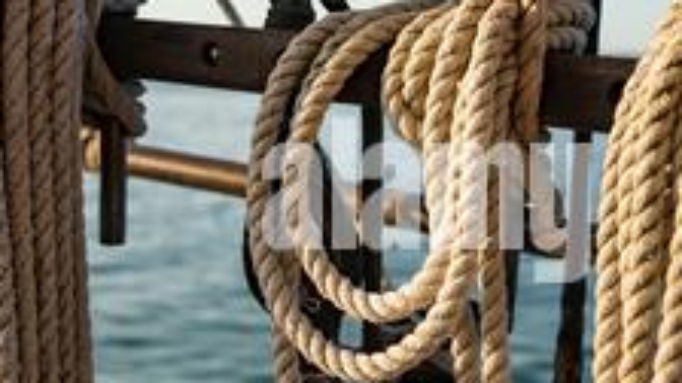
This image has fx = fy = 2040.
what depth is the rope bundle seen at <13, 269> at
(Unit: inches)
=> about 73.3 in
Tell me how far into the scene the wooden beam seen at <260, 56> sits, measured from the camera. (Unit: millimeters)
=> about 1884 mm
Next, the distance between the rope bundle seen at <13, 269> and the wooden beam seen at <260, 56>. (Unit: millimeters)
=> about 299 mm
